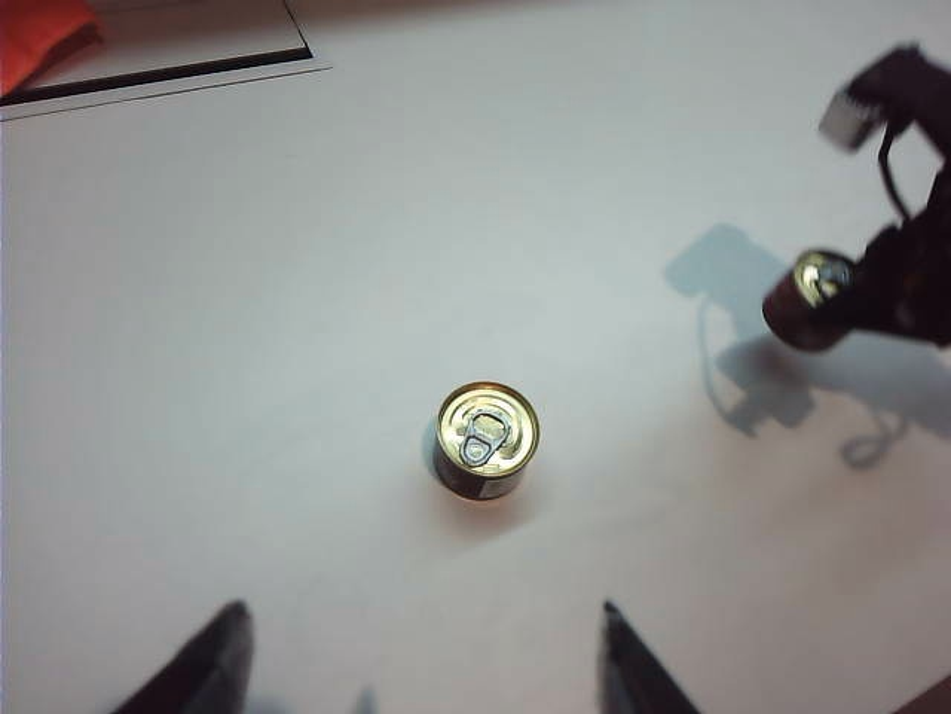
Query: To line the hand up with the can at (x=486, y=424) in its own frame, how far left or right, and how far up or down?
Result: 0.6 cm to the right; 11.2 cm down
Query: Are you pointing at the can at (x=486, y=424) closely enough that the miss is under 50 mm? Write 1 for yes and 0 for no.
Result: 0
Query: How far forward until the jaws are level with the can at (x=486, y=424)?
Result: 21.3 cm
